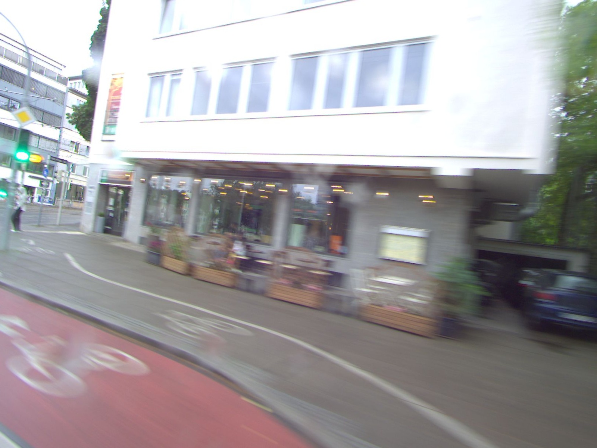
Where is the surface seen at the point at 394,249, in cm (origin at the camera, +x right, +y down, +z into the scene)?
(268, 70, 1032)

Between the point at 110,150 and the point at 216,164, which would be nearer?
the point at 216,164

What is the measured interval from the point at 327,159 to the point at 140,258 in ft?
22.5

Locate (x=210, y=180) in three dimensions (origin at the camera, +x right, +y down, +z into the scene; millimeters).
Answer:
(-3409, -1593, 14141)

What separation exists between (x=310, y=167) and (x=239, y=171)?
3.47 m

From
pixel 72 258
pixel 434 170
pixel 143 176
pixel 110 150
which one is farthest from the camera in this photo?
pixel 110 150

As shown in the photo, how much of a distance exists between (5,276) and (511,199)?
12.8 m

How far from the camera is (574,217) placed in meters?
19.2

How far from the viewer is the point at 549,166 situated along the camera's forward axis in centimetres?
774

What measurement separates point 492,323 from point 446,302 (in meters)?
3.38

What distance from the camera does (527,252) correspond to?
51.0ft

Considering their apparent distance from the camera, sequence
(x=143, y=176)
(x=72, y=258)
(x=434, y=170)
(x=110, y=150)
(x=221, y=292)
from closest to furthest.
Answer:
(x=221, y=292) < (x=434, y=170) < (x=72, y=258) < (x=143, y=176) < (x=110, y=150)

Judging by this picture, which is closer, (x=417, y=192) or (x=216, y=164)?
(x=417, y=192)

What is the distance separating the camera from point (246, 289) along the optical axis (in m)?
8.65

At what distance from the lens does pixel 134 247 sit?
14.5 meters

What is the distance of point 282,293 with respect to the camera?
8.00 meters

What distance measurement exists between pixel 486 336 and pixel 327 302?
340 cm

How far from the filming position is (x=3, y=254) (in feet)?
29.3

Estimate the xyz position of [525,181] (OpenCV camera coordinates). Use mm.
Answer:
(5352, -955, 8893)

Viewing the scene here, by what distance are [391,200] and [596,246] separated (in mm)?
9469

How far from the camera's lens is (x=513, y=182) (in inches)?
359

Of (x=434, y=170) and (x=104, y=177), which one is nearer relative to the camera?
(x=434, y=170)

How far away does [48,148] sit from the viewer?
46.3 meters
